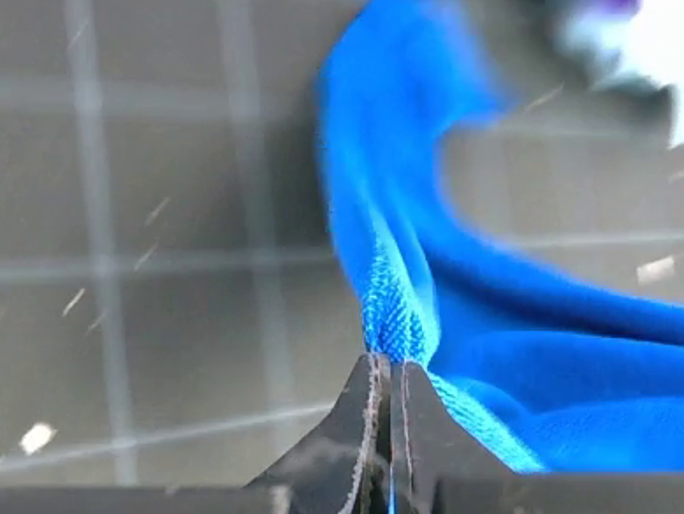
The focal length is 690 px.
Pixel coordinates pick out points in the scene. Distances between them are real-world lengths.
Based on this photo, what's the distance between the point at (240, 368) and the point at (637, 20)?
~47.7 centimetres
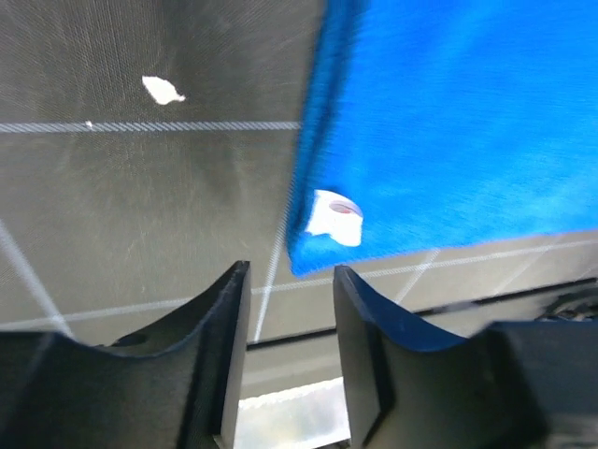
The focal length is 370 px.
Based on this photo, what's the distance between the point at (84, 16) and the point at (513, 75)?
~13.3 centimetres
